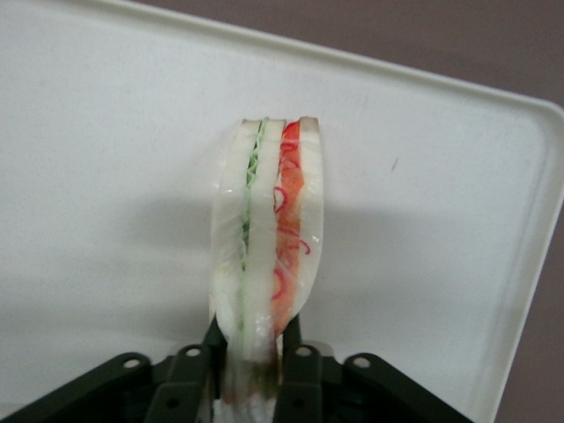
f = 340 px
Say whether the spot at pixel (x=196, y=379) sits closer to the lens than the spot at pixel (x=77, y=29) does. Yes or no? Yes.
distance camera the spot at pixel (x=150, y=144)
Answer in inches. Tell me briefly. Roughly 7.7 inches from the viewpoint.
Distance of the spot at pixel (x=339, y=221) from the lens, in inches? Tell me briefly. The depth is 8.6 inches.
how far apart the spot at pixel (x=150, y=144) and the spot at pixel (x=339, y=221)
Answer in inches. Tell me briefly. Somewhere around 4.8 inches.
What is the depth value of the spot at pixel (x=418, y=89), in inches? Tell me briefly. 8.3 inches or so.
